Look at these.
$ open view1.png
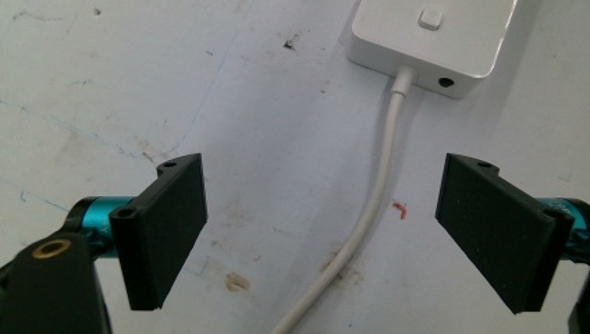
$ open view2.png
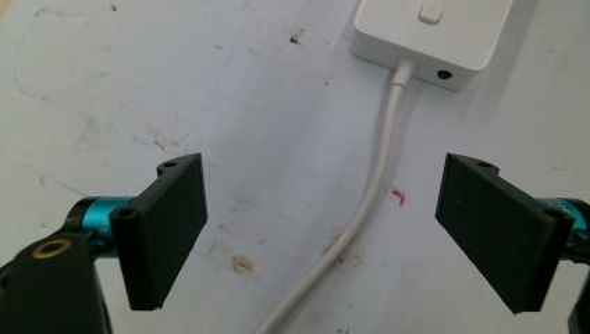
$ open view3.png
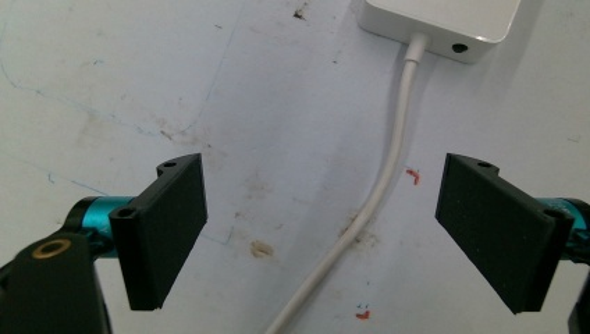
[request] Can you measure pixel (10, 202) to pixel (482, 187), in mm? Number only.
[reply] 302
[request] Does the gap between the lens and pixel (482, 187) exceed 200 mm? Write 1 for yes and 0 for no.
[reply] 0
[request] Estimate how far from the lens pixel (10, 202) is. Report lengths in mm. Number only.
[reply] 225
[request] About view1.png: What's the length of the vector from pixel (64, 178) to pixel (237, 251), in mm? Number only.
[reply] 136
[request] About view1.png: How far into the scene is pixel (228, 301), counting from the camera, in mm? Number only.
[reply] 189
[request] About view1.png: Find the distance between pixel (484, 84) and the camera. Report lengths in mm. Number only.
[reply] 199
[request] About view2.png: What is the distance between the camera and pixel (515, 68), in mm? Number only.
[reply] 206
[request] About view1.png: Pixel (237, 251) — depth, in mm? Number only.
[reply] 194
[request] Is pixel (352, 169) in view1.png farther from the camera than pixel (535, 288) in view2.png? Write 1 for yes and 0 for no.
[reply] 1
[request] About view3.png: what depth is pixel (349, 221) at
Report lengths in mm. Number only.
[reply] 201
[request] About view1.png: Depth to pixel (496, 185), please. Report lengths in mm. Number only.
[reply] 81
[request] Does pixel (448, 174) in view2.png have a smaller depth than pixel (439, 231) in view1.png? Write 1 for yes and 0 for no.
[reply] 1
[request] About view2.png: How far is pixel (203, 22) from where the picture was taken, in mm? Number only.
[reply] 237
